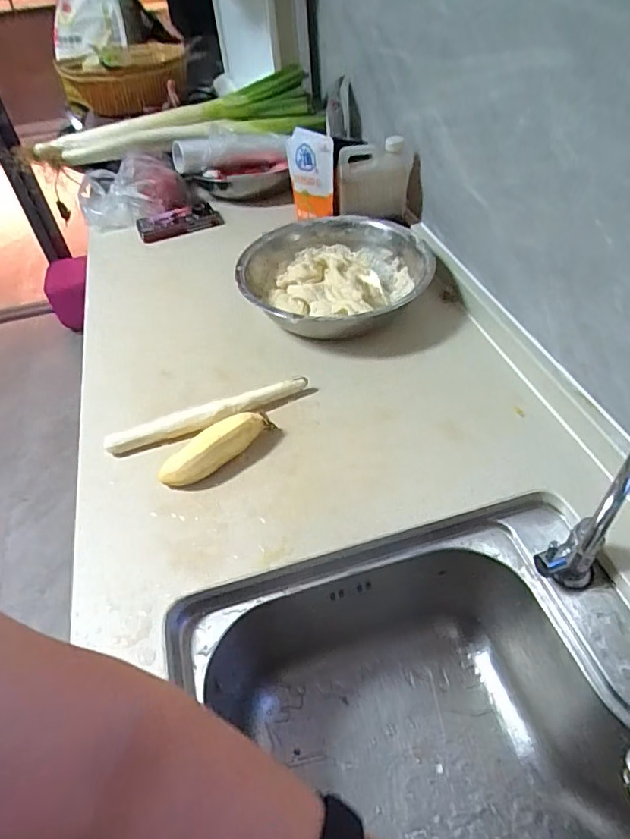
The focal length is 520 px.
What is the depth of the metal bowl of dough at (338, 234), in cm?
82.4
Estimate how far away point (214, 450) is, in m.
0.601
